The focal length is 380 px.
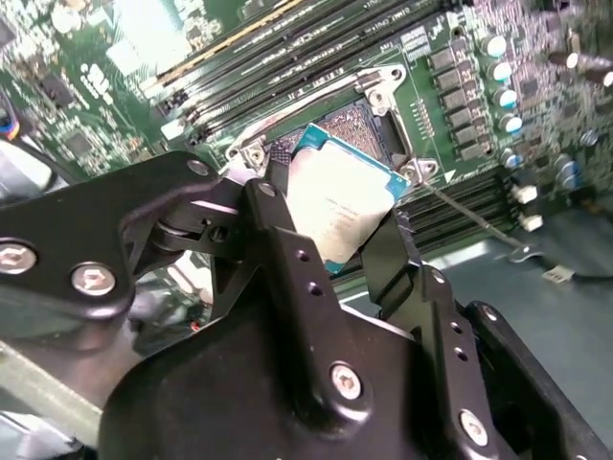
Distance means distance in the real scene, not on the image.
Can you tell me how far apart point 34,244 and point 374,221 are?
115 mm

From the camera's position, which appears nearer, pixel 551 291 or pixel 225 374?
pixel 225 374

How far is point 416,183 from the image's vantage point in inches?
8.41

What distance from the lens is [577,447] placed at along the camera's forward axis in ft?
0.253

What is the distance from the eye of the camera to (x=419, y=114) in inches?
7.75

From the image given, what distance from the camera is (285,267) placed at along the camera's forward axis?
0.080 meters

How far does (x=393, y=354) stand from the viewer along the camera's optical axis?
0.084 m

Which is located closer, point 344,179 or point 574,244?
point 344,179

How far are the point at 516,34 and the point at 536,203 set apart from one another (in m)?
0.088

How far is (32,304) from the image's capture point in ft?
0.177

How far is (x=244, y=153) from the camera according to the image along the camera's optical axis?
20.4cm

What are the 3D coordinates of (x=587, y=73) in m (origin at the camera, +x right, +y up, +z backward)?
(0.138, 0.076, -0.184)

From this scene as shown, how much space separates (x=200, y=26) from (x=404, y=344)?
16.6 centimetres

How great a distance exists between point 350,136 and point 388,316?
0.110m

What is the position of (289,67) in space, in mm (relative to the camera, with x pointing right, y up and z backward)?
(-7, 78, -183)

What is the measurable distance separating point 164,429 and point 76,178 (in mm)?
206

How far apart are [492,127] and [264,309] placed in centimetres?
17.8

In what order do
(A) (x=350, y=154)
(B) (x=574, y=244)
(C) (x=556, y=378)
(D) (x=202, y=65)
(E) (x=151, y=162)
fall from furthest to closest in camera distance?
(B) (x=574, y=244) > (D) (x=202, y=65) > (C) (x=556, y=378) > (A) (x=350, y=154) > (E) (x=151, y=162)

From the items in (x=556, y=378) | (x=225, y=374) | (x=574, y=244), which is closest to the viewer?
(x=225, y=374)

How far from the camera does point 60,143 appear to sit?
209mm

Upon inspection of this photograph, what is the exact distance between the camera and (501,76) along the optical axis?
0.585 ft

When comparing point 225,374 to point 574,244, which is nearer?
point 225,374

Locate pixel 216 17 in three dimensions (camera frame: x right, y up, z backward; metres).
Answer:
(-0.041, 0.097, -0.174)
